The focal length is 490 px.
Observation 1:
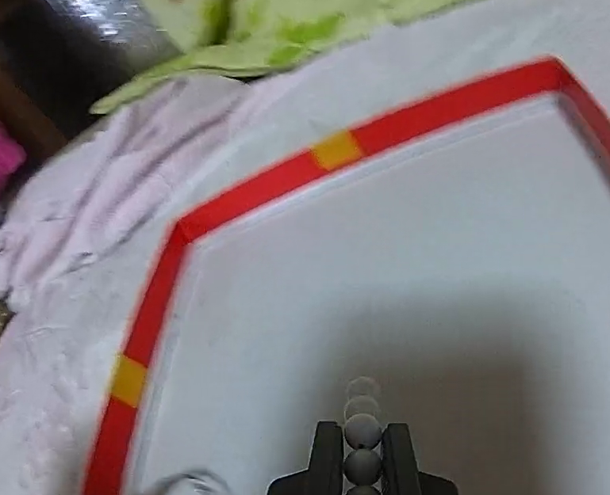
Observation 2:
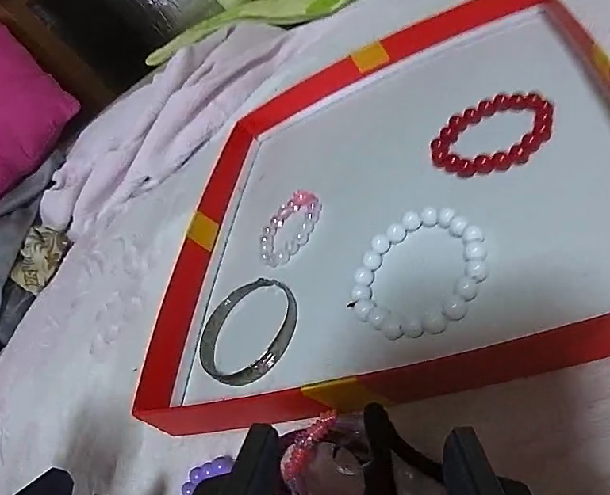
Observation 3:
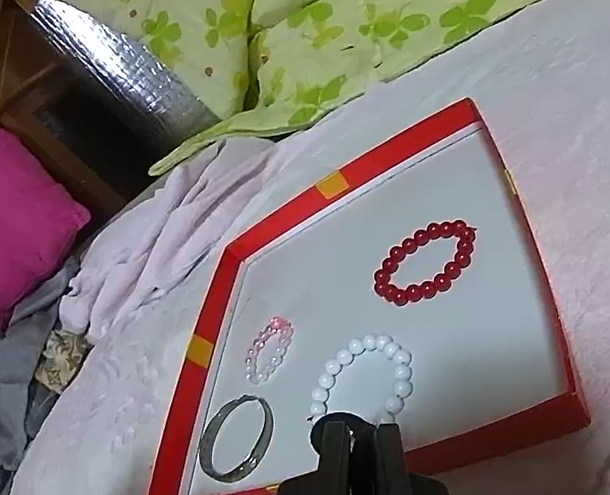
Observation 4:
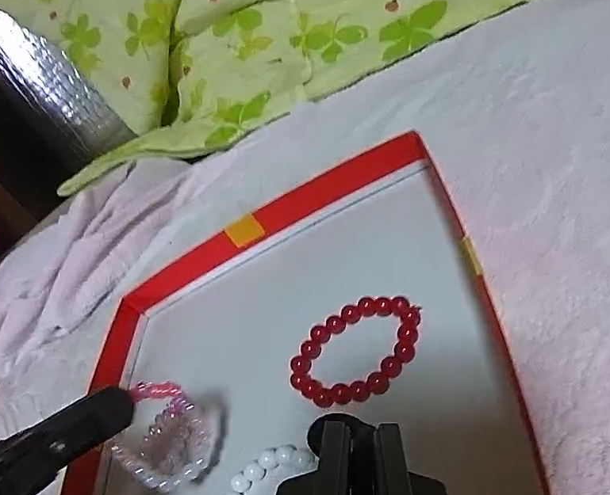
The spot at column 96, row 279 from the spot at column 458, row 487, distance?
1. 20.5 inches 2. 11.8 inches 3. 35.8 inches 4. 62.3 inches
1
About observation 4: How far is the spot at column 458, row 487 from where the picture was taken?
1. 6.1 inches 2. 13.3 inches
1
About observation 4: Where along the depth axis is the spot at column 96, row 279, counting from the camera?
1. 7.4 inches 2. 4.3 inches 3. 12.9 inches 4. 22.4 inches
4
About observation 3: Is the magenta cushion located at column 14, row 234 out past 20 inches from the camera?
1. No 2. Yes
2
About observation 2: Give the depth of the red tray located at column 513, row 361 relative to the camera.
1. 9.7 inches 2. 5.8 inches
2
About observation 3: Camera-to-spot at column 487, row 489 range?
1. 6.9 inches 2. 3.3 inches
1
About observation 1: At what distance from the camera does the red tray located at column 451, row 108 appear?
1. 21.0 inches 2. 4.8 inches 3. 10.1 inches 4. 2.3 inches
3
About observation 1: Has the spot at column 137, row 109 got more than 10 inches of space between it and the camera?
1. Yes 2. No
1
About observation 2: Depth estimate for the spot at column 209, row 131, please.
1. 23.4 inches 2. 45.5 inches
1
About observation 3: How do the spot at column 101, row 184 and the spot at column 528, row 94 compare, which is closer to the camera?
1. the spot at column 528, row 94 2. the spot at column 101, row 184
1
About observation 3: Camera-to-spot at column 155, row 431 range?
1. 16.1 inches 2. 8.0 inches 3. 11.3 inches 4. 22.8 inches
1
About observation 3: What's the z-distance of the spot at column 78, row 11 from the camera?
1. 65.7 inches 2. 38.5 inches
2
